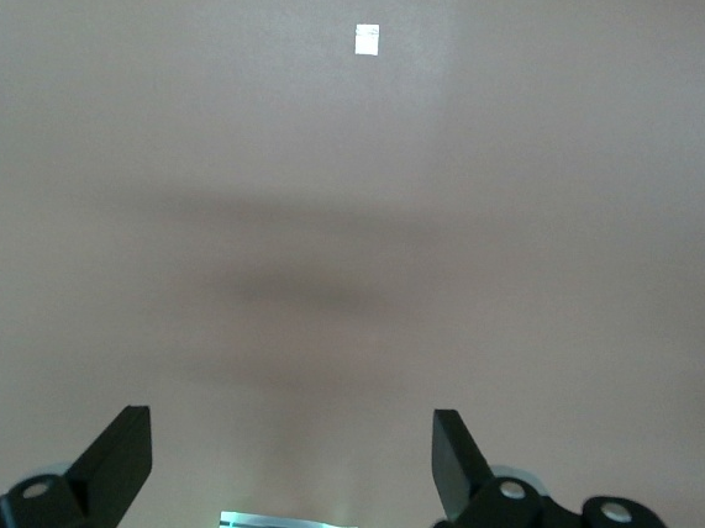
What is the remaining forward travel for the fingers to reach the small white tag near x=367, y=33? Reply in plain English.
The approach-axis offset between the TCP and the small white tag near x=367, y=33 is 36.0 cm.

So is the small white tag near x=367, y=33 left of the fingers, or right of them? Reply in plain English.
The lateral correction needed for the small white tag near x=367, y=33 is to the right.

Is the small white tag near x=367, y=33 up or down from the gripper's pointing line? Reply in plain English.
In the gripper's own frame, pointing straight at the small white tag near x=367, y=33 requires the gripper to move up.

